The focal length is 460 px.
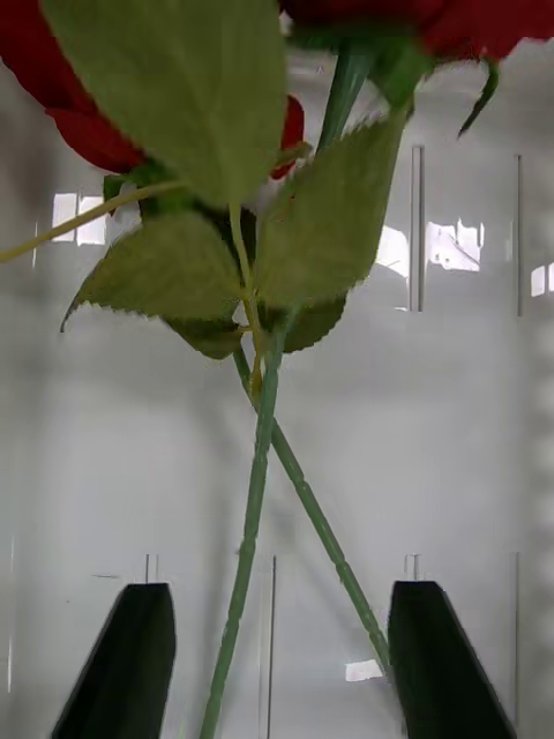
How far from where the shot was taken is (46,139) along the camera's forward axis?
0.183 m

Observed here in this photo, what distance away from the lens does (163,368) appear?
0.606 feet

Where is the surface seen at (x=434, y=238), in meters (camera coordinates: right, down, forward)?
(0.073, -0.059, 0.202)

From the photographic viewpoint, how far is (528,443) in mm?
199

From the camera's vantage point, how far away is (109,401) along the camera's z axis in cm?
18.2

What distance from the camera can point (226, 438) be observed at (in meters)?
0.186

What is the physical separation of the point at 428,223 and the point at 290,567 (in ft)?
0.526

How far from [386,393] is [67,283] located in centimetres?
14.0

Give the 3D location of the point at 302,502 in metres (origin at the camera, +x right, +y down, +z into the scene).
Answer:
(0.013, 0.054, 0.187)

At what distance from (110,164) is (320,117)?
0.308ft

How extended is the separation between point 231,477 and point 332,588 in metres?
0.063

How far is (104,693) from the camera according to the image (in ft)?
0.270

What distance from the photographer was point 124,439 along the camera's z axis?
182 mm

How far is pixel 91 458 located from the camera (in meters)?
0.180

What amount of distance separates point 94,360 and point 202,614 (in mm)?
111

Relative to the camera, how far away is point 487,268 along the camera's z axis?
0.203 meters

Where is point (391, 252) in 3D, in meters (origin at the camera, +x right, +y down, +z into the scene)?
(0.053, -0.052, 0.199)

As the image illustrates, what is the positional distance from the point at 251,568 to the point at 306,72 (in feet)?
0.695
